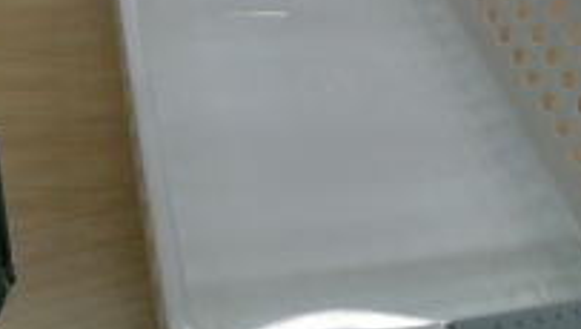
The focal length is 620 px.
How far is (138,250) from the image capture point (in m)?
0.23

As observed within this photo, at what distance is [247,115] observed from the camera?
278 mm

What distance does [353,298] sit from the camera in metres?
0.24

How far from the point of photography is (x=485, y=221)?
277 millimetres

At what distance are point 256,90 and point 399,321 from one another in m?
0.12

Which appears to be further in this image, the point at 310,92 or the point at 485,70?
the point at 485,70

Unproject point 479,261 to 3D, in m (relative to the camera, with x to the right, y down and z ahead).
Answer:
(0.077, 0.040, 0.264)

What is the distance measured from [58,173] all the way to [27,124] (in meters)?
0.03

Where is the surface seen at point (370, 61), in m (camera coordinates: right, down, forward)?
(0.040, -0.053, 0.318)

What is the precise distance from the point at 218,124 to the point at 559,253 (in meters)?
0.16

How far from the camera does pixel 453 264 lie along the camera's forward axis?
26.0 cm

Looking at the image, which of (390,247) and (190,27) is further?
(190,27)

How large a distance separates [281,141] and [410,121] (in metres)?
0.07

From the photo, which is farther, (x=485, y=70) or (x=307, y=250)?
(x=485, y=70)

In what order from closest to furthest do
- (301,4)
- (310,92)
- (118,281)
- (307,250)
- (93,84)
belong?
(118,281) → (307,250) → (93,84) → (310,92) → (301,4)

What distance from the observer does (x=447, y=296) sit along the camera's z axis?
0.25 m

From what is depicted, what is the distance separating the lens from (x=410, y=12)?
13.77 inches

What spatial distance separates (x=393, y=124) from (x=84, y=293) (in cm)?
15.9

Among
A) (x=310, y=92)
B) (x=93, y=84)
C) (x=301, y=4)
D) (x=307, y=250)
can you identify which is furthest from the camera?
(x=301, y=4)

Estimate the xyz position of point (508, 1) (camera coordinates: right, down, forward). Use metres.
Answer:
(0.110, -0.083, 0.320)

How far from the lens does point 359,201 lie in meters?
0.27

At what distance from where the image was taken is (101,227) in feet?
0.76

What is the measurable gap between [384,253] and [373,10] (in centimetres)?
14.9
